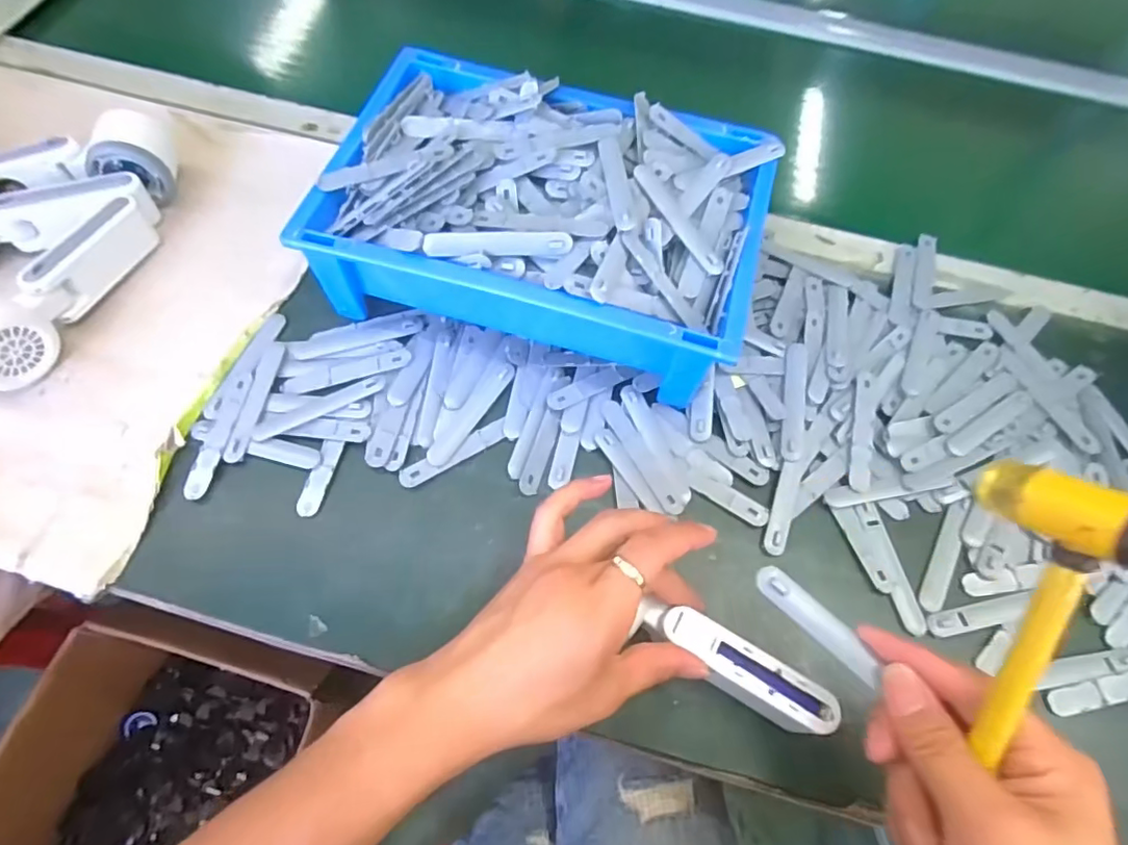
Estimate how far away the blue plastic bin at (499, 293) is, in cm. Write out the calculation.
Opposite edges: (296, 208), (745, 329)
Real size ~ 35.1 cm
Size in the image = sqrt((745 - 296)**2 + (329 - 208)**2) = 465 px
Focal length ~ 590 px
Depth = focal length * real size / size in the image = 590 * 35.1 / 465 = 44.5 cm
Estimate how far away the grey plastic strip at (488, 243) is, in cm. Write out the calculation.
Opposite edges: (422, 244), (572, 244)
Real size ~ 9.8 cm
Size in the image = 572 - 422 = 150 px
Depth = focal length * real size / size in the image = 590 * 9.8 / 150 = 38.5 cm
